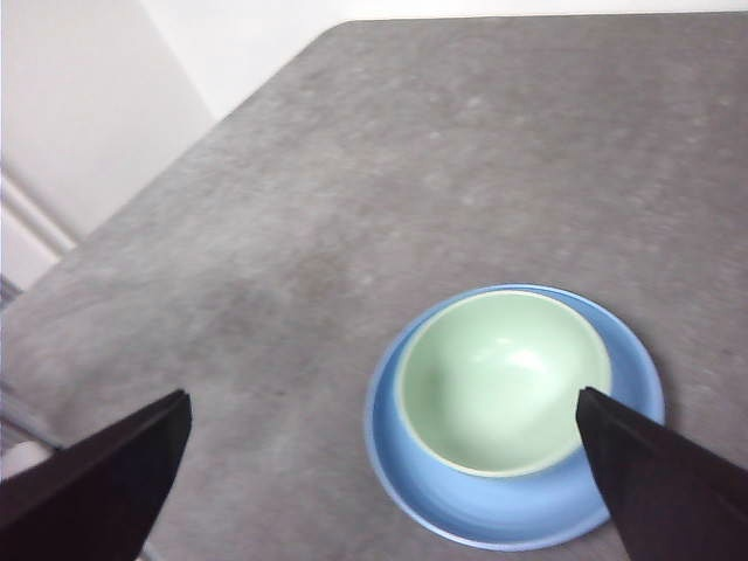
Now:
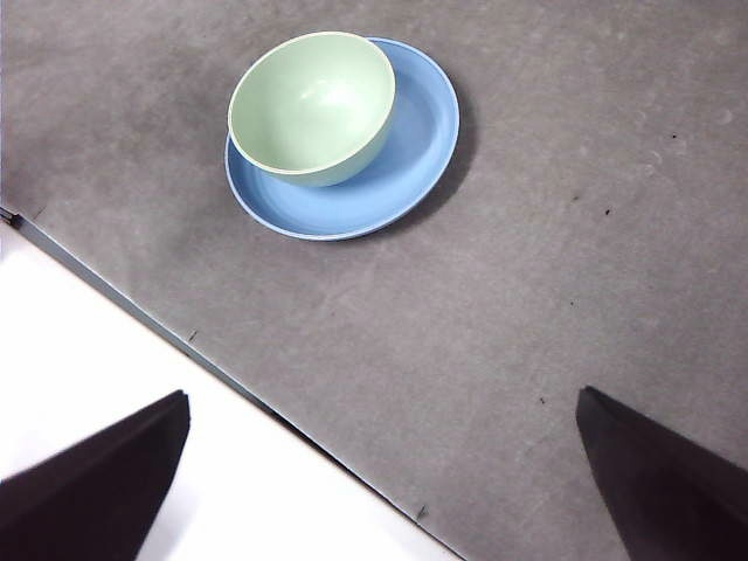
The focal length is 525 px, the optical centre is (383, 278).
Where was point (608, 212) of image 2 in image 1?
hidden
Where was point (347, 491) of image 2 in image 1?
out of view
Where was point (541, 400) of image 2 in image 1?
out of view
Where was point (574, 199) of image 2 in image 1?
hidden
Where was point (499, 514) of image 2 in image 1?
out of view
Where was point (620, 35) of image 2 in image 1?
[650, 249]
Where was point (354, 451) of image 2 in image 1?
out of view
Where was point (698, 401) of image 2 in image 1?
out of view
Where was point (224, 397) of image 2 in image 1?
out of view
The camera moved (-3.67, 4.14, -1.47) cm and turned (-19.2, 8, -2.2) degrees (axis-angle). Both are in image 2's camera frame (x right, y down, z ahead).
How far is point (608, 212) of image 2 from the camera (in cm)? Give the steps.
Same point in image 1: hidden, so can't triangulate
Depth by eye ≈ 38.8 cm
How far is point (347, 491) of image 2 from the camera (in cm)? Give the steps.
Same point in image 1: out of view, so can't triangulate
Depth by eye ≈ 35.2 cm
